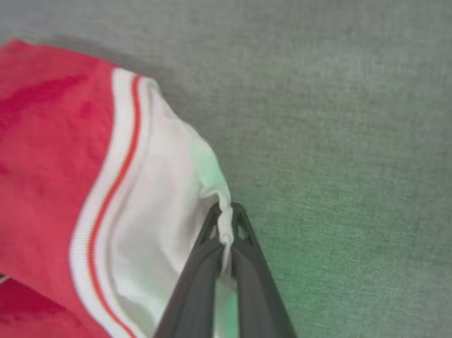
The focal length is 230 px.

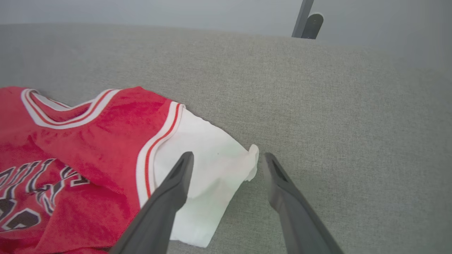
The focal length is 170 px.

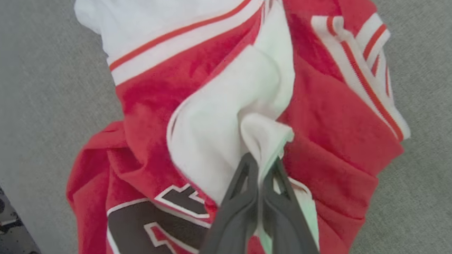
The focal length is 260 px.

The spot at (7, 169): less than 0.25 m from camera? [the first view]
yes
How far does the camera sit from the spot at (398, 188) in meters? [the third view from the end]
0.099 m
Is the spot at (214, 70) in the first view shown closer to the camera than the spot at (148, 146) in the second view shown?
yes
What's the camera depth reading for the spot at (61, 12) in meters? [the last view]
0.217 m
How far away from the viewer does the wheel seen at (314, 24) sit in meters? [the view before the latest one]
0.491 m
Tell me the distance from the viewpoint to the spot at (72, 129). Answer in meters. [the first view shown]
0.101 m
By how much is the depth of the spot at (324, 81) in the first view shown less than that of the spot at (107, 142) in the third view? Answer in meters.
0.059 m
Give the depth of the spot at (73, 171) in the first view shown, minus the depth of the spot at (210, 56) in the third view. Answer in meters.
-0.059 m
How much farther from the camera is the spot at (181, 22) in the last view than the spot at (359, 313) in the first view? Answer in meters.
0.057 m
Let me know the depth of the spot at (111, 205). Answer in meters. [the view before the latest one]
0.160 m
